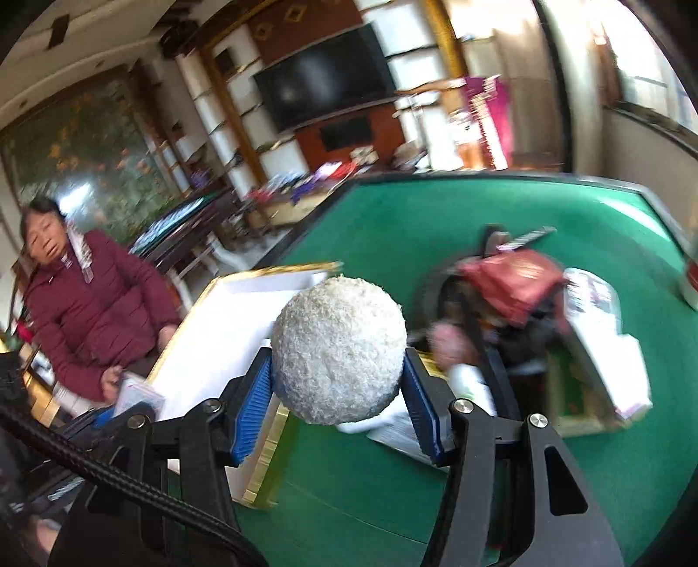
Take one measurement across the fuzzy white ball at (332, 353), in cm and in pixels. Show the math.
Actual size: about 5.5 cm
Edges: (271, 353), (405, 353)
Size in pixels = 405 - 271 = 134 px
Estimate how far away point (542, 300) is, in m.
0.197
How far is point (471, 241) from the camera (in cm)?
36.5
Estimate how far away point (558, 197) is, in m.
0.366
